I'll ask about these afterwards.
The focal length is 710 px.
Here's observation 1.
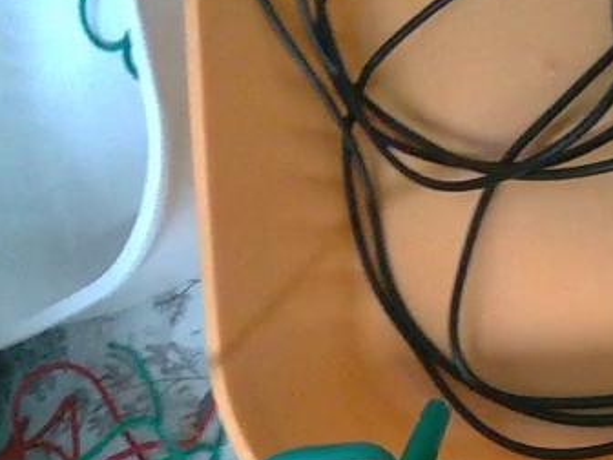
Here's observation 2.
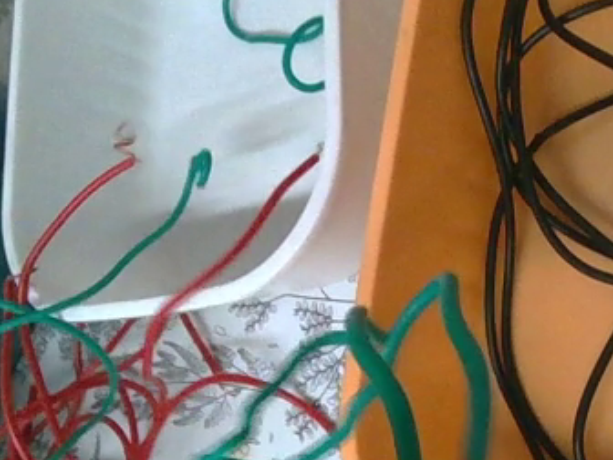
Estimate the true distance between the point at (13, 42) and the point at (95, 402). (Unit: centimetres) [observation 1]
~18.1 centimeters
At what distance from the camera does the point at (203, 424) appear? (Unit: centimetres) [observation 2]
Roughly 30.4 centimeters.
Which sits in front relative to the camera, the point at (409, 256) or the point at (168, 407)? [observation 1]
The closer one is the point at (409, 256).
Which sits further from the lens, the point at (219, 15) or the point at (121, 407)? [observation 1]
The farther one is the point at (121, 407).
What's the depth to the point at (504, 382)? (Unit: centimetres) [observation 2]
Approximately 22.1 centimeters.
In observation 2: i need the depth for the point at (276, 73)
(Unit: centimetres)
30.6 centimeters.
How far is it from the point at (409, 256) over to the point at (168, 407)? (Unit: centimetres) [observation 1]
The distance is about 13.9 centimeters.
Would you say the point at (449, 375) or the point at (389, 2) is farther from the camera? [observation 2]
That's the point at (389, 2).
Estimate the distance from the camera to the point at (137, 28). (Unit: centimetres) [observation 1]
The camera is 22.1 centimeters from the point at (137, 28).
